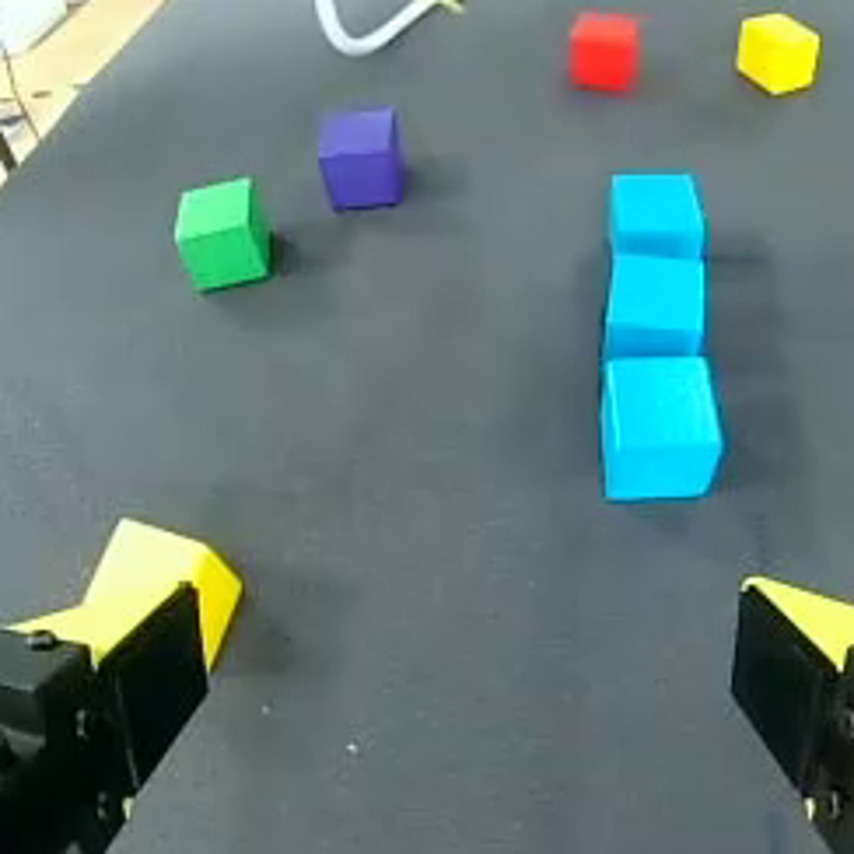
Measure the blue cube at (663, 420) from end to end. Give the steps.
Physical size ≈ 4.0 cm
Edges: (663, 358), (663, 498)
Size in pixels = 498 - 358 = 140 px
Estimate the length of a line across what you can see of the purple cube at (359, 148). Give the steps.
Physical size ≈ 4.0 cm
Edges: (356, 115), (366, 209)
Size in pixels = sqrt((366 - 356)^2 + (209 - 115)^2) = 95 px
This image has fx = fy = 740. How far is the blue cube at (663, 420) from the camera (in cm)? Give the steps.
Distance = focal length * physical size / size in pixels = 740 * 4.0 / 140 = 21.1 cm
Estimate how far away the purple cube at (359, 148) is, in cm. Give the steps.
Distance = focal length * physical size / size in pixels = 740 * 4.0 / 95 = 31.2 cm
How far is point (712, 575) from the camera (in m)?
0.20
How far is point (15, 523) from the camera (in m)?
0.21
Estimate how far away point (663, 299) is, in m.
0.23
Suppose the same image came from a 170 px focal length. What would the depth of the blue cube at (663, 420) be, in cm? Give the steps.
Distance = focal length * physical size / size in pixels = 170 * 4.0 / 140 = 4.9 cm
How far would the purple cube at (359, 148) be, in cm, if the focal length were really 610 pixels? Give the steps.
Distance = focal length * physical size / size in pixels = 610 * 4.0 / 95 = 25.7 cm
